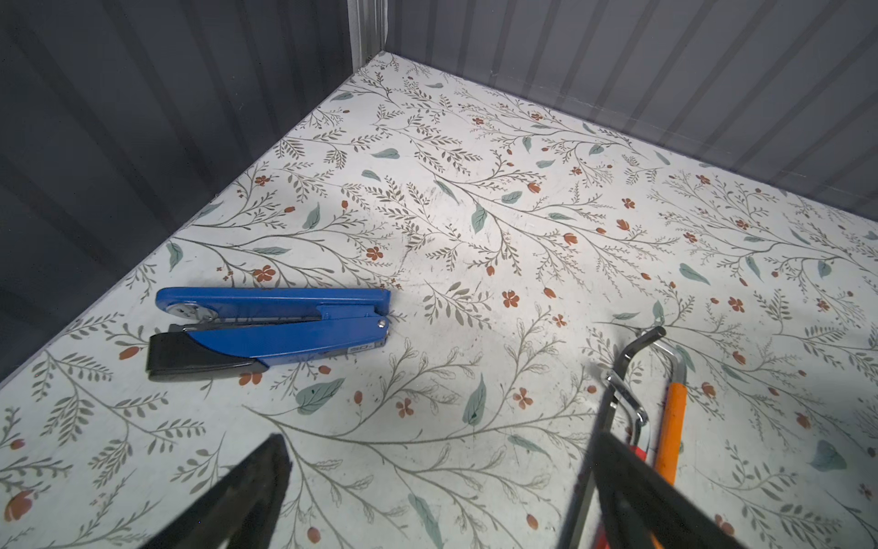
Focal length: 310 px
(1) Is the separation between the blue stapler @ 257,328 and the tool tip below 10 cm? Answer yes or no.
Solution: No
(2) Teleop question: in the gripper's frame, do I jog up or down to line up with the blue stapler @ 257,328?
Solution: Down
